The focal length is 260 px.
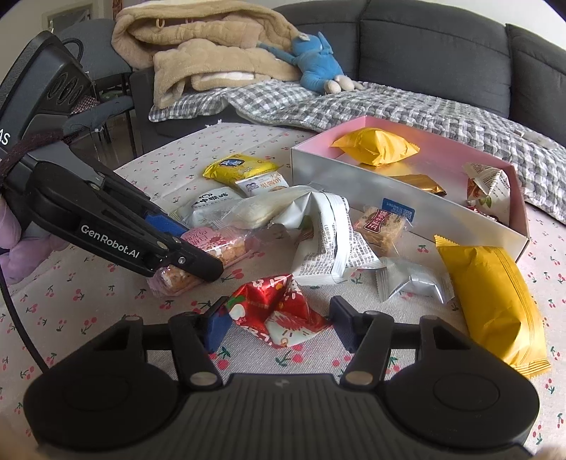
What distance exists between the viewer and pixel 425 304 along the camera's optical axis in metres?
0.161

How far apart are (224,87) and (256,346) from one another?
768 mm

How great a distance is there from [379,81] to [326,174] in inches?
29.00

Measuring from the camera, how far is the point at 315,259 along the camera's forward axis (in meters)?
0.158

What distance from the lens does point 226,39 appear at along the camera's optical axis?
0.720m

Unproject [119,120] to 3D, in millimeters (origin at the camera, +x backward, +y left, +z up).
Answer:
(-2133, 1663, 1244)

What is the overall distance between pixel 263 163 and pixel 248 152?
0.108 m

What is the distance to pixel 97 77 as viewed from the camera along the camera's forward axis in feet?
2.136

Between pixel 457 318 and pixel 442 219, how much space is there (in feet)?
0.290

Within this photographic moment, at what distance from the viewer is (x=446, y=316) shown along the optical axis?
150 millimetres

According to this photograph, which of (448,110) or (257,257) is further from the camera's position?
(448,110)

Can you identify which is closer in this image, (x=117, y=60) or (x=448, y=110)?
(x=448, y=110)

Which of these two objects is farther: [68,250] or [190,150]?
[190,150]

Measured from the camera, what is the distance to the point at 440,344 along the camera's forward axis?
0.241 feet

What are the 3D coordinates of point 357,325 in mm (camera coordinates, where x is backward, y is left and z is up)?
(-96, -30, -33)

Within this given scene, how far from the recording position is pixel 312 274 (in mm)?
156

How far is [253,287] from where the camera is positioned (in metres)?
0.121
